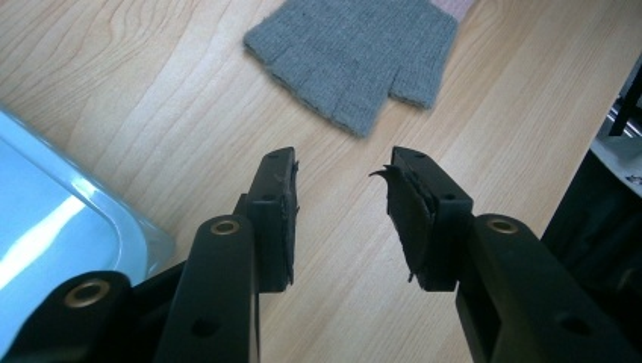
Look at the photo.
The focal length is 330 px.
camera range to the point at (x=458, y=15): 9.1 inches.
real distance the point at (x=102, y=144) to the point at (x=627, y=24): 15.0 inches.
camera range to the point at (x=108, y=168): 6.7 inches.
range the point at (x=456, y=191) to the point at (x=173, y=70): 6.7 inches.
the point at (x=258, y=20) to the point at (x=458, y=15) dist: 5.5 inches.
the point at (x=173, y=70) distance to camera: 7.3 inches.
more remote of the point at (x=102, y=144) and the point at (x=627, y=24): The point at (x=627, y=24).
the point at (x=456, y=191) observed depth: 3.2 inches.
